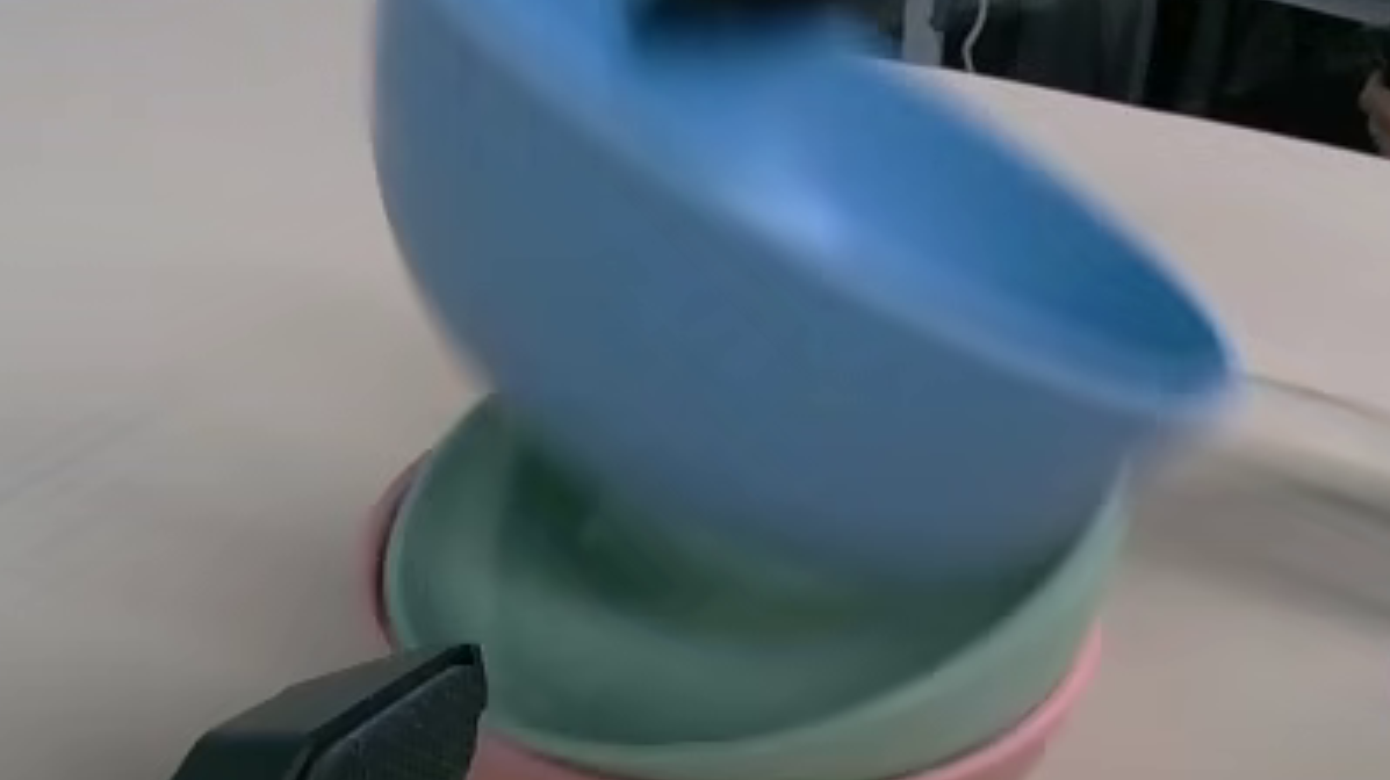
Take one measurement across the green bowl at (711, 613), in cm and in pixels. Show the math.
Physical span ≈ 11.5 cm
Edges: (383, 564), (1069, 667)
Apparent span = √((1069 − 383)² + (667 − 564)²) = 694 px
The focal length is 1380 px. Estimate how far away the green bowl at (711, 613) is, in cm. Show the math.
Depth = focal length × physical span / apparent span = 1380 × 11.5 / 694 = 22.9 cm
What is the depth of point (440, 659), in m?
0.098
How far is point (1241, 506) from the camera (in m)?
0.409
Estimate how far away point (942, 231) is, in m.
0.298
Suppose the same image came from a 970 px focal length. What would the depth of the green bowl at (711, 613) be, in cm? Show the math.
Depth = focal length × physical span / apparent span = 970 × 11.5 / 694 = 16.1 cm
